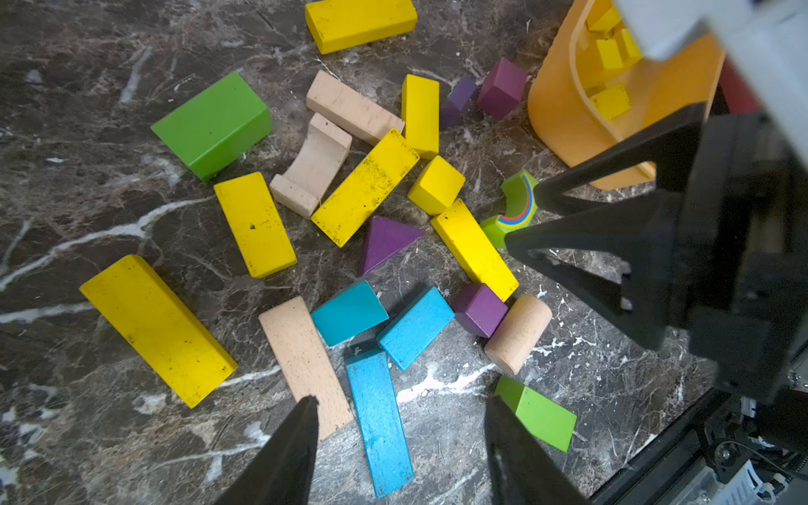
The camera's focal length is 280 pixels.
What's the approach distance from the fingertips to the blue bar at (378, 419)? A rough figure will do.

The blue bar at (378, 419) is 0.07 meters ahead.

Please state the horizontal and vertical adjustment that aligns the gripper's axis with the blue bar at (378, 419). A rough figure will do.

Go 0.02 meters to the left and 0.10 meters down.

